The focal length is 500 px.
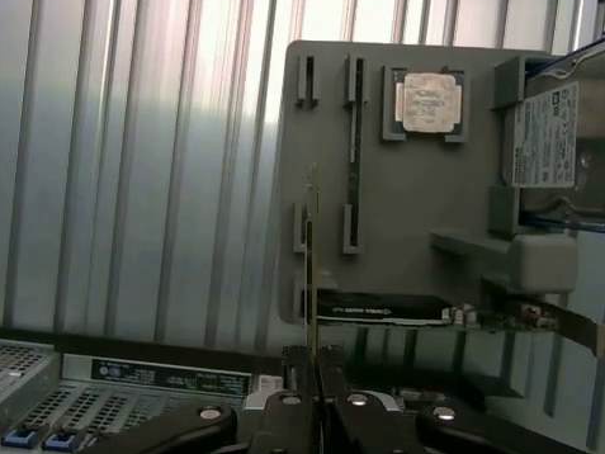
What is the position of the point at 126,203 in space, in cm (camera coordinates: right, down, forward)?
(-13.7, -1.8, 38.1)

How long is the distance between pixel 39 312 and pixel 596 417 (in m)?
0.456

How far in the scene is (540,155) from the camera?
333 mm

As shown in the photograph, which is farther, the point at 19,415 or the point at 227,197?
the point at 227,197

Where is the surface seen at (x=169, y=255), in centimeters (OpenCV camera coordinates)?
(-10.4, 2.2, 38.6)

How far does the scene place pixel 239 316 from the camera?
392mm

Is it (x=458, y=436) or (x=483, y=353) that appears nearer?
(x=458, y=436)

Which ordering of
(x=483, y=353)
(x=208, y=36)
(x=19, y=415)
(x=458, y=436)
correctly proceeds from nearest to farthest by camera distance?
(x=458, y=436), (x=19, y=415), (x=208, y=36), (x=483, y=353)

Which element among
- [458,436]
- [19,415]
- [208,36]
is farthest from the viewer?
[208,36]

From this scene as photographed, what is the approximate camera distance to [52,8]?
14.52 inches

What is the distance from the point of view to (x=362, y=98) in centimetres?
35.9

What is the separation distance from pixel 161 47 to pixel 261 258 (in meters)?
0.181

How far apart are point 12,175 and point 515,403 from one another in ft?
1.322

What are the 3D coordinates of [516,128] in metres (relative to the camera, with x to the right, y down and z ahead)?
(0.155, -0.071, 0.364)

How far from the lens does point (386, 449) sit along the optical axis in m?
0.089

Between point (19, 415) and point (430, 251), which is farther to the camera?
point (430, 251)

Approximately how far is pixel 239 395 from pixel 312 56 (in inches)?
10.08

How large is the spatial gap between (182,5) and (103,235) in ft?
0.618

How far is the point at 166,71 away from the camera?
37.8 cm

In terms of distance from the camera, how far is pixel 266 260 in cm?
39.1

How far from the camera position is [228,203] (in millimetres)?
387

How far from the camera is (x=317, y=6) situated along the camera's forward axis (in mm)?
383
